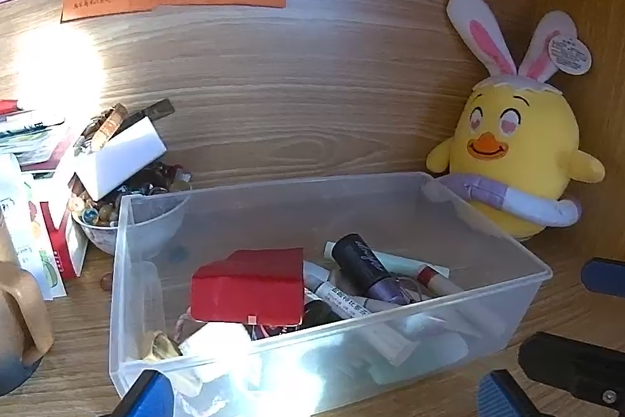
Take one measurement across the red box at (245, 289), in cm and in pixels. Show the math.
Real size ≈ 5.6 cm
Endpoints: (190, 291), (304, 287)
Size in the image = √((304 - 190)² + (291 - 287)²) = 114 px
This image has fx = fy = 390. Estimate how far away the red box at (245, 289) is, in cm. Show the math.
Distance = focal length · real size / size in the image = 390 · 5.6 / 114 = 19.2 cm
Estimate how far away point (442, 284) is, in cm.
29.2
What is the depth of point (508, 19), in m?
0.377
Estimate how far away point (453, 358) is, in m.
0.240
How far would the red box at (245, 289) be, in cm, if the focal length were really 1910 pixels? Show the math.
Distance = focal length · real size / size in the image = 1910 · 5.6 / 114 = 93.8 cm
